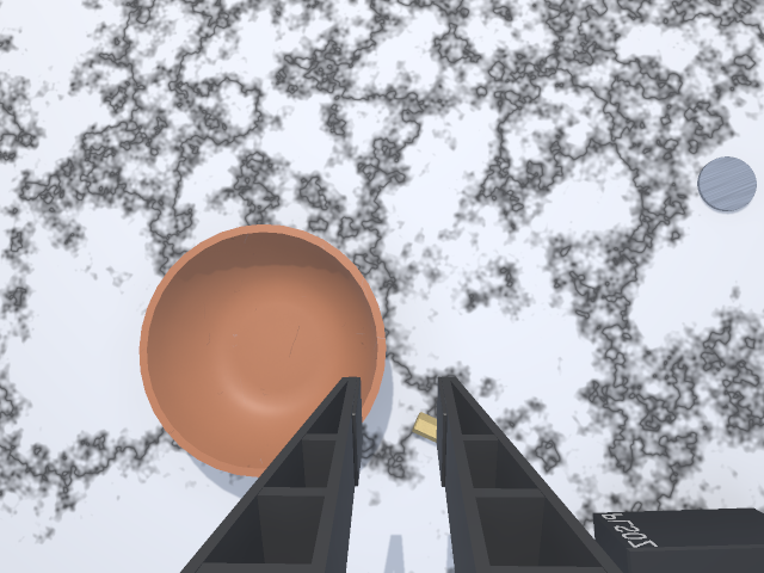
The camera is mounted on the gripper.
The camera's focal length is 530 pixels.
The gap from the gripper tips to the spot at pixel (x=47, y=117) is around 8.7 in.
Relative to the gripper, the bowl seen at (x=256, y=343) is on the left.
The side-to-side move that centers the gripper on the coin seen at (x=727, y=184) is 5.2 in right.
